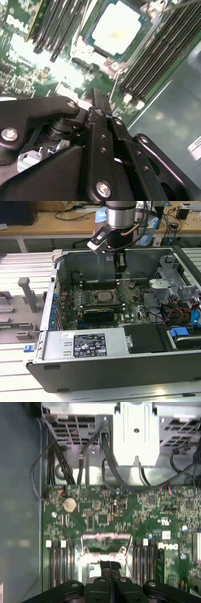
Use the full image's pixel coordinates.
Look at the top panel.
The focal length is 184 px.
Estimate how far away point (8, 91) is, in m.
0.257
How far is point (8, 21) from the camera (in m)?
0.210
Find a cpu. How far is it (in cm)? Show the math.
Position in the image: (119, 28)
Edge pixels: (100, 18), (133, 39)
Apparent span = √((133 - 100)² + (39 - 18)²) = 39 px
Real span ≈ 4.4 cm
Depth = focal length · real span / apparent span = 184 · 4.4 / 39 = 20.8 cm
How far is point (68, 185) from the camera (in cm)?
6.8
